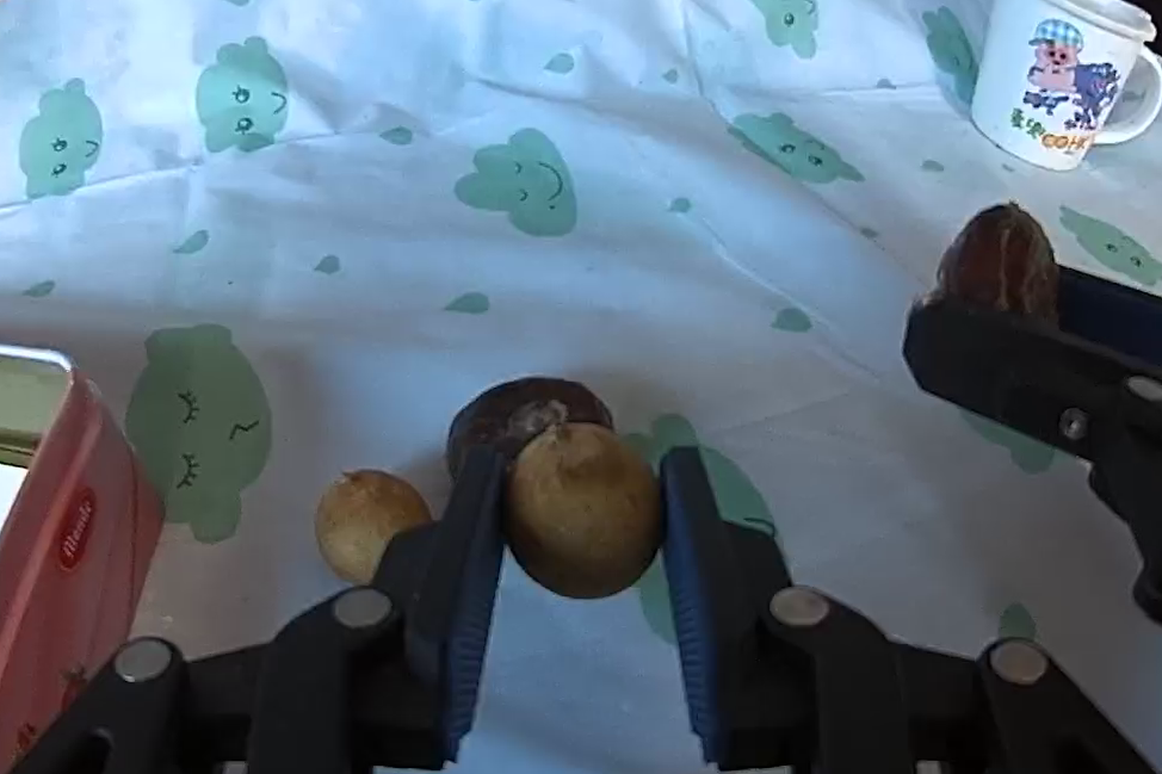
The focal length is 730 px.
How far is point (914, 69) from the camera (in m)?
0.385
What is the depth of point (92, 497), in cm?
12.0
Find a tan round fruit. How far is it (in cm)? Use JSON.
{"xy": [579, 506], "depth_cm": 10.5}
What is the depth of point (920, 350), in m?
0.125
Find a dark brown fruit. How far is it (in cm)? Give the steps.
Position in the image: (532, 404)
Edges: (447, 442), (595, 394)
Size in the image = sqrt((595 - 447)^2 + (442 - 394)^2) = 156 px
Actual size ≈ 3.5 cm
Depth = focal length * actual size / size in the image = 730 * 3.5 / 156 = 16.4 cm
